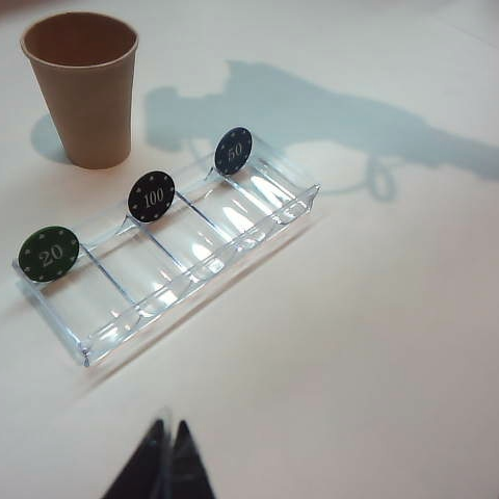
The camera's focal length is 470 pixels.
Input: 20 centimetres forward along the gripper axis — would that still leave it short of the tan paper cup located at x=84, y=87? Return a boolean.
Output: true
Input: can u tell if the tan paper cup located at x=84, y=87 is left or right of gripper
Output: Left, that's it.
